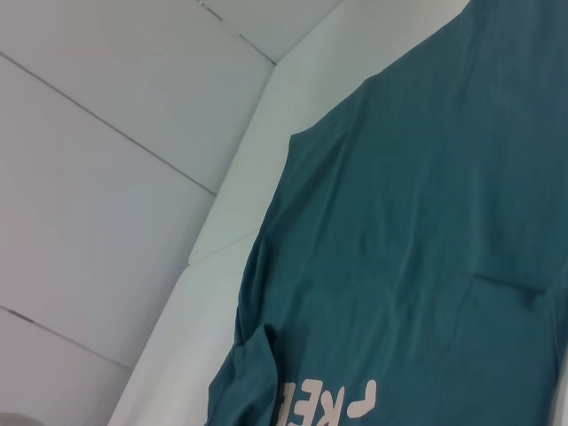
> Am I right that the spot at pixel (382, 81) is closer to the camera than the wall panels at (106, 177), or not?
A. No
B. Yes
B
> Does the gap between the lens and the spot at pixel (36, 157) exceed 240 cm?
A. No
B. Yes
A
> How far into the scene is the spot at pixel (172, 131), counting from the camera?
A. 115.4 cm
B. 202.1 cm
A
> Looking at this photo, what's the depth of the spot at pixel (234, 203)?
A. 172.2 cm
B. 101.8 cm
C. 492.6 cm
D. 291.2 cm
B
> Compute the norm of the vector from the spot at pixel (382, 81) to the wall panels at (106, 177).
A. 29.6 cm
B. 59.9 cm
B
